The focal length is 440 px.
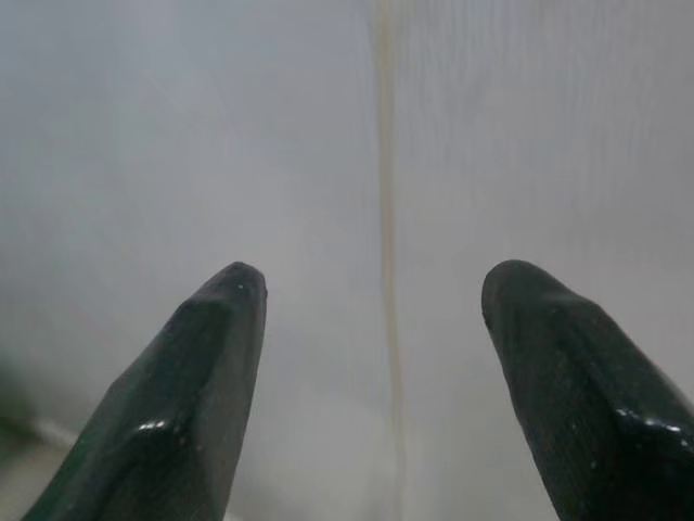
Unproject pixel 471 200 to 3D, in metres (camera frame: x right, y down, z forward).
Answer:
(0.060, -0.027, 0.214)

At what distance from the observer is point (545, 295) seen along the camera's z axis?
7.8 centimetres

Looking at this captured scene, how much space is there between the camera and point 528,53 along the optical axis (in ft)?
0.555

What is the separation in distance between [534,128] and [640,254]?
0.240 feet

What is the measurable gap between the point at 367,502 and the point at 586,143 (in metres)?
0.407

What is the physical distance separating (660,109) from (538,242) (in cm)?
7.2

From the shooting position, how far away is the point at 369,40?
193 millimetres

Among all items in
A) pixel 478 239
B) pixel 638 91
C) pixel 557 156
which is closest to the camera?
pixel 638 91

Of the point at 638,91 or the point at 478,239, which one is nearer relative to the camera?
the point at 638,91

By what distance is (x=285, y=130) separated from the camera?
9.40 inches

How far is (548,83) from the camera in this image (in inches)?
6.77

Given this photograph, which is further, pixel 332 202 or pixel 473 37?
pixel 332 202

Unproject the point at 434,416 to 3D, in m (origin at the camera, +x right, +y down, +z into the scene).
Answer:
(0.062, 0.114, 0.312)

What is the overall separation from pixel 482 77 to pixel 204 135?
0.166m

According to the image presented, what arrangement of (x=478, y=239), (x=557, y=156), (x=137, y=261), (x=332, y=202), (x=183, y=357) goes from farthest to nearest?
(x=137, y=261) → (x=332, y=202) → (x=478, y=239) → (x=557, y=156) → (x=183, y=357)

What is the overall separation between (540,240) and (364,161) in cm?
9.5

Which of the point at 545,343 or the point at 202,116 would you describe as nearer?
the point at 545,343

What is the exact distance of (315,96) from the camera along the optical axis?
22.0 cm

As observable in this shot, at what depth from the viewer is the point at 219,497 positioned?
0.225ft

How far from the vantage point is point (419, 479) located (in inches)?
14.72

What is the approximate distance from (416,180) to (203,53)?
0.436 ft

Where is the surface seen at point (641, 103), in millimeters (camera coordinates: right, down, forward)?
(109, -56, 162)

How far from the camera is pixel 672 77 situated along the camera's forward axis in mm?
155
